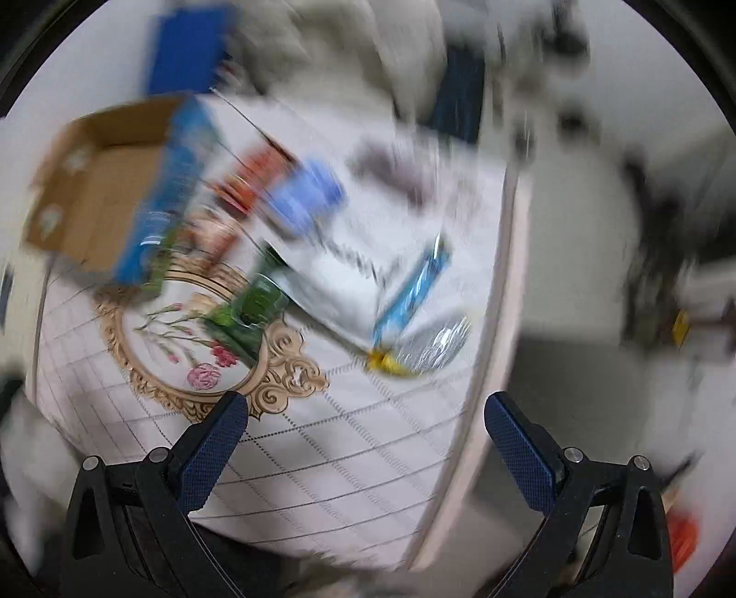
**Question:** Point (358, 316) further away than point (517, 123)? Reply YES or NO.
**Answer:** NO

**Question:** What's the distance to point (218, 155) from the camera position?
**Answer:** About 341mm

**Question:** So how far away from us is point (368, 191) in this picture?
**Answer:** About 365mm

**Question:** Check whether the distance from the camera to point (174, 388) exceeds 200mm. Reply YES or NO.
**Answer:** YES

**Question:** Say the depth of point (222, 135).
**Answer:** About 344mm

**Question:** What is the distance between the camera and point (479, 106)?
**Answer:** About 1085mm

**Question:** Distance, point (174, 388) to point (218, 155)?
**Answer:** About 345mm

